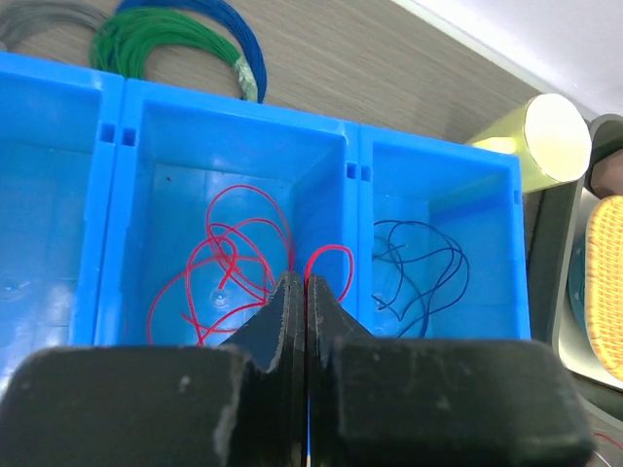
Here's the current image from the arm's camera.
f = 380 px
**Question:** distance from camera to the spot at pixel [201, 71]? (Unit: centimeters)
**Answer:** 34.9 centimeters.

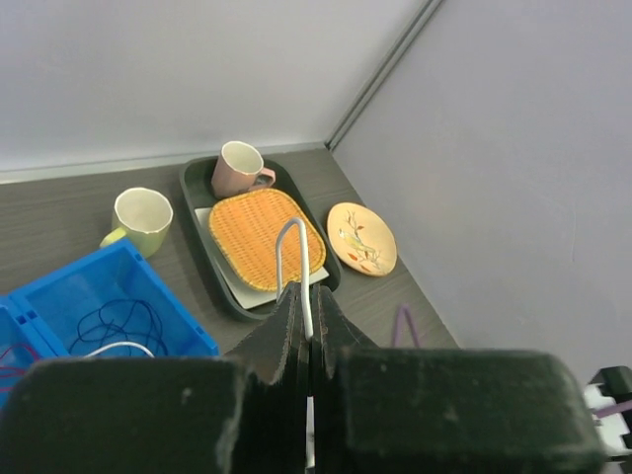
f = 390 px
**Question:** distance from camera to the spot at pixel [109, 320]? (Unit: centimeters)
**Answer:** 57.6 centimeters.

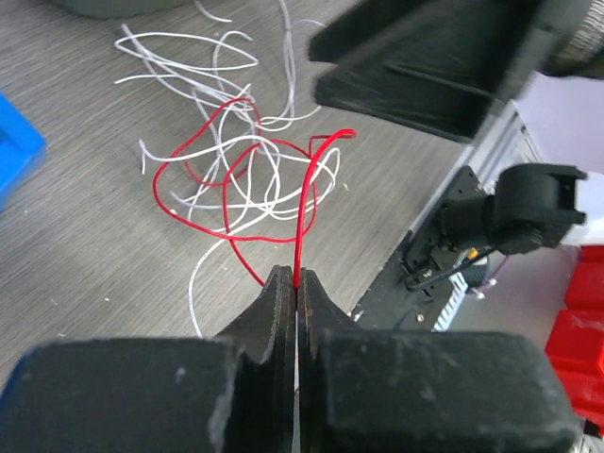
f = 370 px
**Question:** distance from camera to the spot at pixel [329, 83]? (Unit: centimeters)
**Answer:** 16.9 centimeters.

